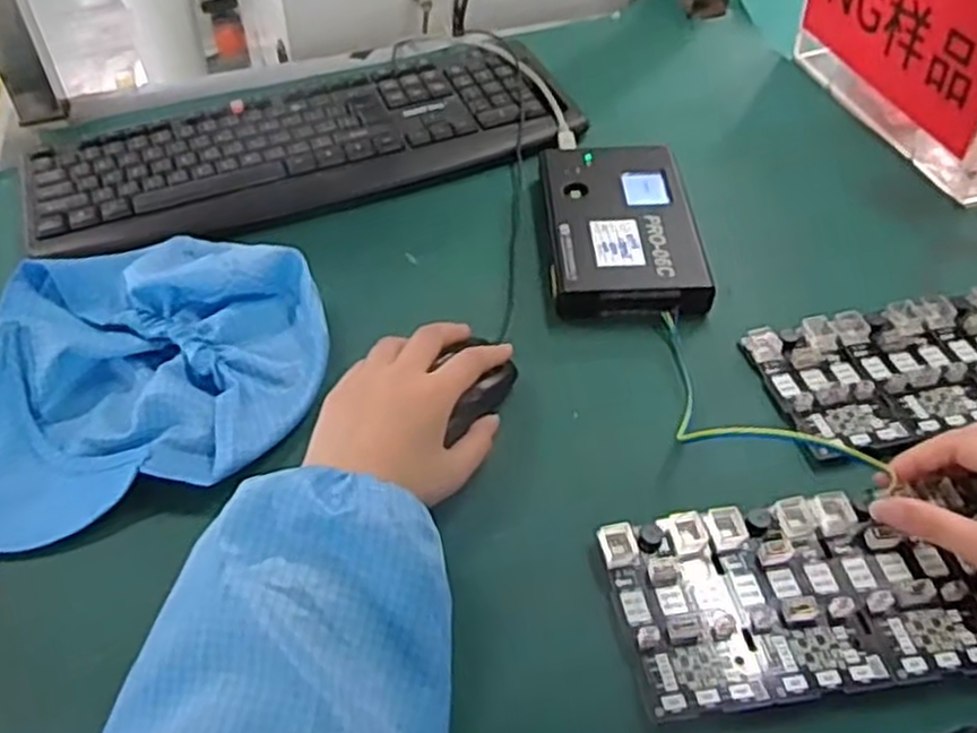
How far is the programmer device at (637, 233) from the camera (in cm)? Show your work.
Endpoints: (545, 231), (699, 233)
Actual span ≈ 11.0 cm
Span in the image = √((699 - 545)² + (233 - 231)²) = 154 px
Focal length ≈ 840 px
Distance from the camera = focal length · actual span / span in the image = 840 · 11.0 / 154 = 60.0 cm
